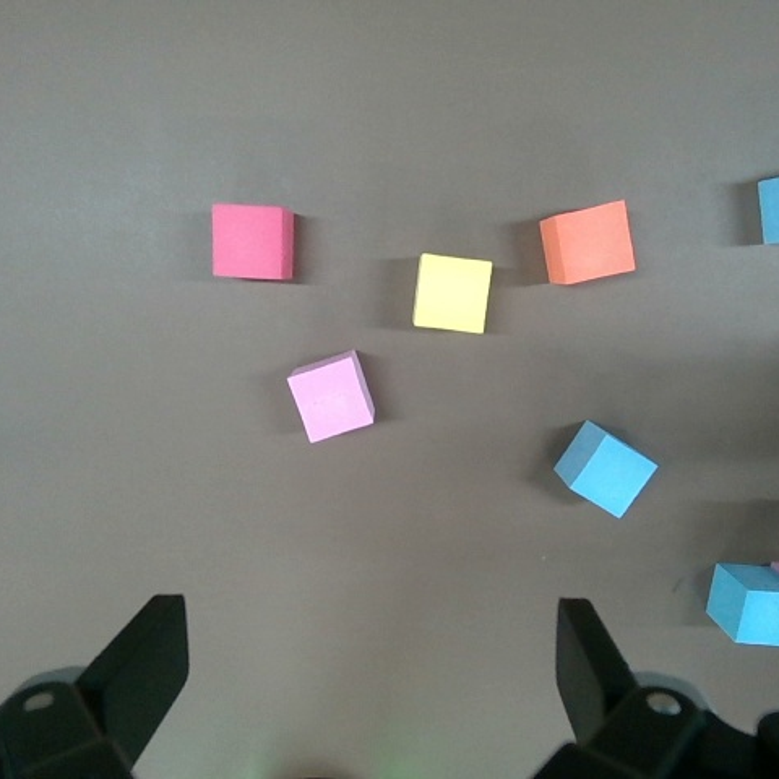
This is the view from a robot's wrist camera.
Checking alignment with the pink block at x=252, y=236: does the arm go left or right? left
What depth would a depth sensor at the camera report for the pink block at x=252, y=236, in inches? 20.8
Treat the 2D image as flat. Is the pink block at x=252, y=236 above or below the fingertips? above
